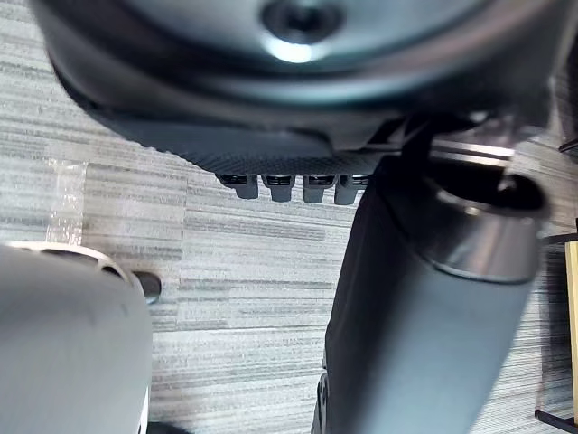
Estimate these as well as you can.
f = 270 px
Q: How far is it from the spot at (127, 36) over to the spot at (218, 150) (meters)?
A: 0.024
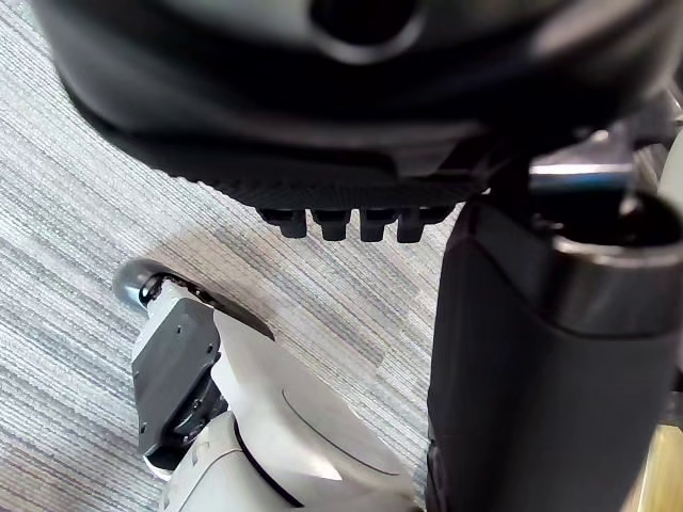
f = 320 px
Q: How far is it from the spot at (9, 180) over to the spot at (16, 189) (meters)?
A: 0.012
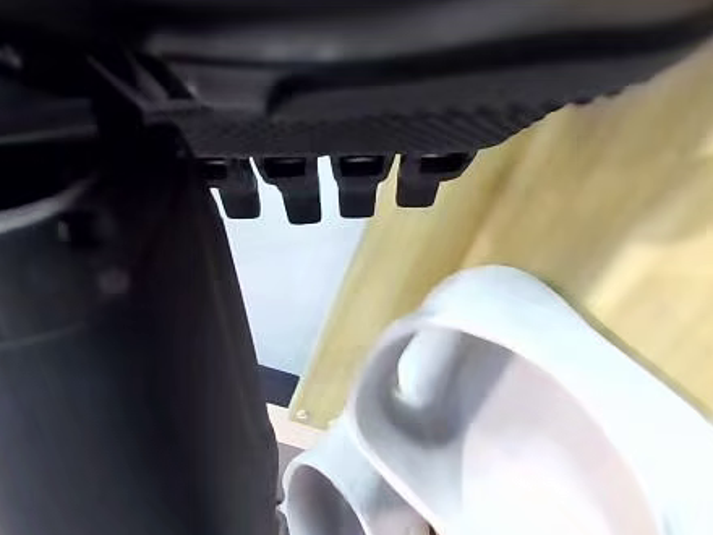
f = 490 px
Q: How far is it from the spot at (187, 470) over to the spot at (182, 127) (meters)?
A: 0.045
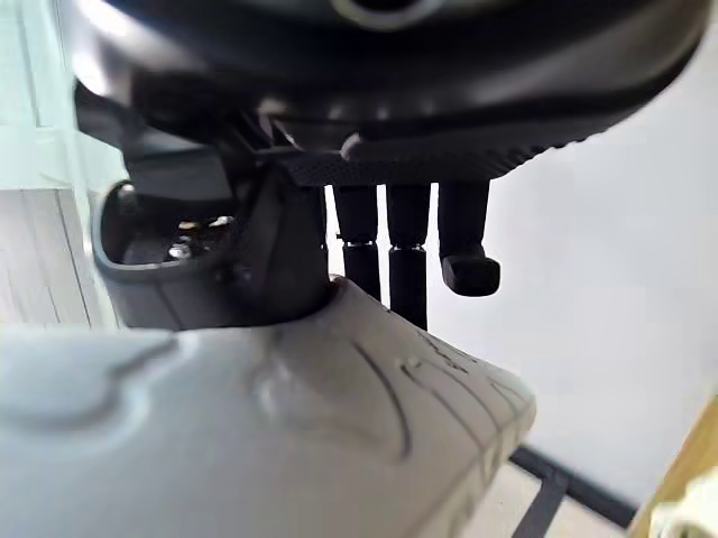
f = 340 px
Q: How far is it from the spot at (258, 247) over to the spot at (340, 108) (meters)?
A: 0.028
